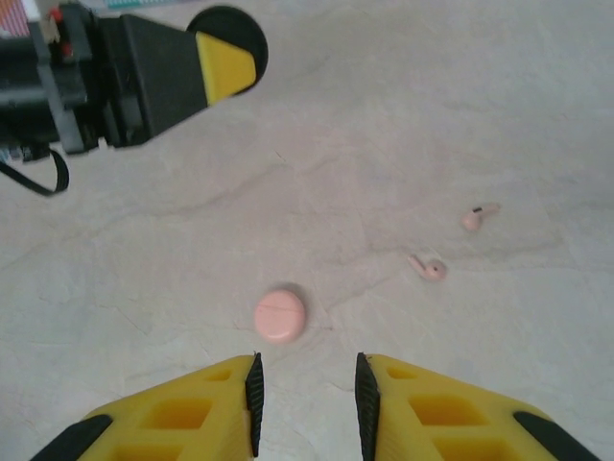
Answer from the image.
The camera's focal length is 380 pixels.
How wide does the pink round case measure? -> About 48 mm, judging by the image.
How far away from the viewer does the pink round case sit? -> Estimated at 339 mm.
